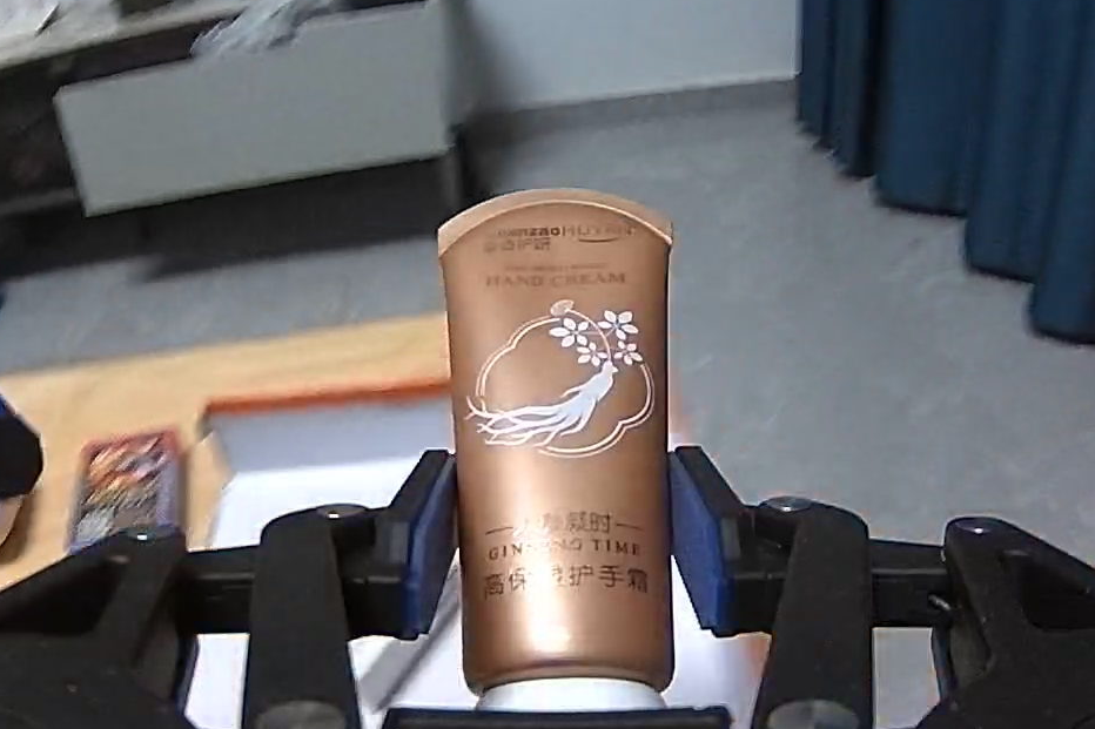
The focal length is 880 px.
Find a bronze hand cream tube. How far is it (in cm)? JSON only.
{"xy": [553, 277], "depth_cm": 16.3}
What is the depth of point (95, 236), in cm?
162.7
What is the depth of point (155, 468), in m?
0.417
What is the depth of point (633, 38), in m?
1.829
